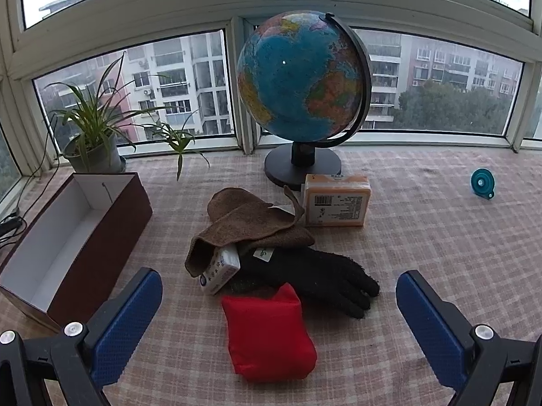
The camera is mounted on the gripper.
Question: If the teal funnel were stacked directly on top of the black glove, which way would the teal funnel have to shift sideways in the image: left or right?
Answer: left

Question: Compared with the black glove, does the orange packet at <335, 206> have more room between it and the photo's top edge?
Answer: no

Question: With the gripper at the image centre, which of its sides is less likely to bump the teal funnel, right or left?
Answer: left

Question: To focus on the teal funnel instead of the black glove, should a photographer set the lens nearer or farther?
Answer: farther

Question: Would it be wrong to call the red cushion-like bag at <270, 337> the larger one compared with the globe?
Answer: yes

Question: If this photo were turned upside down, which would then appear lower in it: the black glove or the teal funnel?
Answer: the teal funnel

